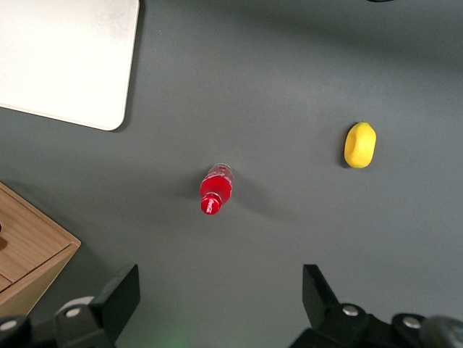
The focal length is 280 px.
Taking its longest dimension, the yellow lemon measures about 9 centimetres.
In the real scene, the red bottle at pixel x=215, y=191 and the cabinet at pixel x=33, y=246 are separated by 38 centimetres, point to point.
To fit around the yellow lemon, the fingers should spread 5 centimetres.
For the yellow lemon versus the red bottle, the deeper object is the yellow lemon.
